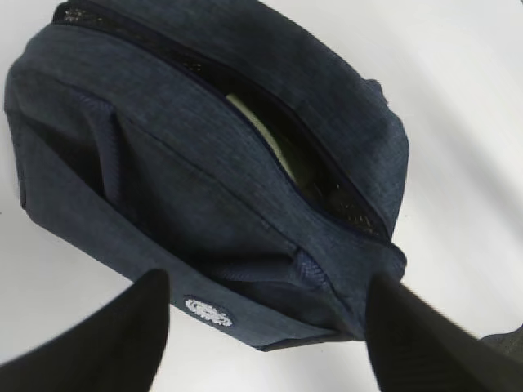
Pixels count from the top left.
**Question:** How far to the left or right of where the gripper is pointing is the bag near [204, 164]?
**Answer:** 2.8 centimeters left

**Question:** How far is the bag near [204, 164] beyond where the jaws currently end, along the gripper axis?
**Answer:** 6.3 centimeters

